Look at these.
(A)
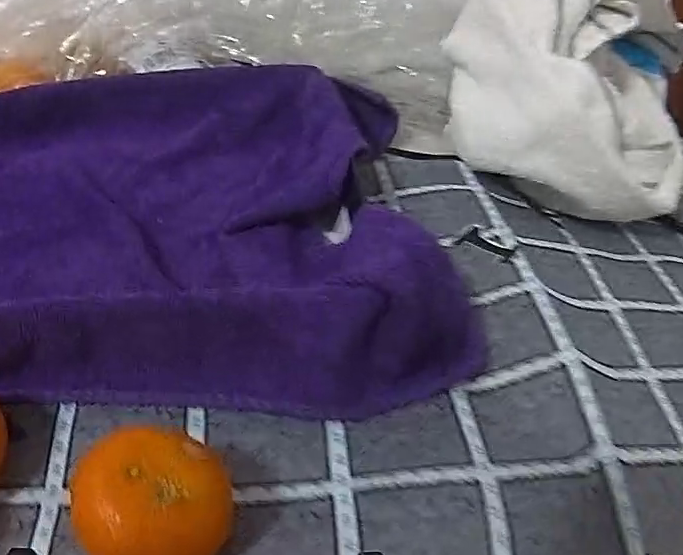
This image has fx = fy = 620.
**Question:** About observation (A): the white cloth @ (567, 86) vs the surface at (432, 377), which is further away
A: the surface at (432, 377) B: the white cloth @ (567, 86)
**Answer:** B

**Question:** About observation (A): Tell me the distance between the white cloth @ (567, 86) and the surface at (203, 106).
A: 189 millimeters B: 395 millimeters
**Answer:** A

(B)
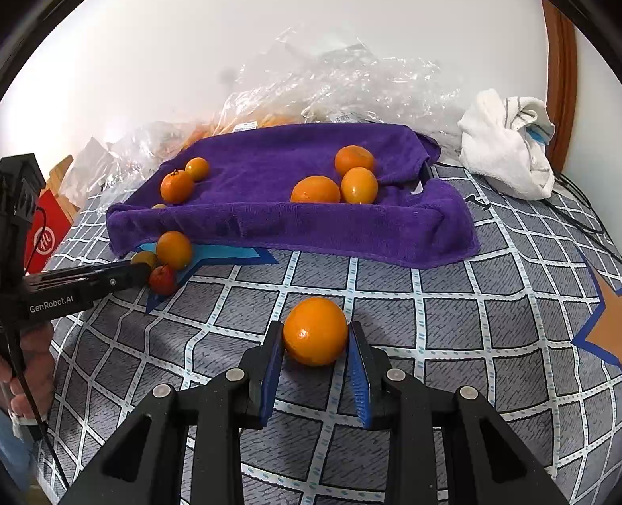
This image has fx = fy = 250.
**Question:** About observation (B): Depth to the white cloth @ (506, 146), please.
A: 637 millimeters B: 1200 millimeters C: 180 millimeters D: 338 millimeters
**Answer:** C

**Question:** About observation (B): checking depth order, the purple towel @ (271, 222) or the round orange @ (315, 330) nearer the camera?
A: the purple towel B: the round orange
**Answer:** B

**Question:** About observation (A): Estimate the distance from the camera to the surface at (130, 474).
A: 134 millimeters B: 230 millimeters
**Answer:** A

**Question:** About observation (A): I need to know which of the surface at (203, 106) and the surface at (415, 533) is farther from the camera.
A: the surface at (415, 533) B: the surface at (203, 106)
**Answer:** B

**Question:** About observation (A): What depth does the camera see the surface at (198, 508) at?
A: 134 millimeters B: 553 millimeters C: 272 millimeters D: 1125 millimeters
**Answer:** A

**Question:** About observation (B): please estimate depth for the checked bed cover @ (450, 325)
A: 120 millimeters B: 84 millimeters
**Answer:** A

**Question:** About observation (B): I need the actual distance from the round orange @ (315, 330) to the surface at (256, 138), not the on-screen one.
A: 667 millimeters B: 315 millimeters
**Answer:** B

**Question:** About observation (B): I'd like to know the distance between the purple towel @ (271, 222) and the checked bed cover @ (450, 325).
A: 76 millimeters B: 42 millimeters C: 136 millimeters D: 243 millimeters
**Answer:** C

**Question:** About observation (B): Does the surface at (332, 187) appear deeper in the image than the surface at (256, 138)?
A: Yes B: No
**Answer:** B

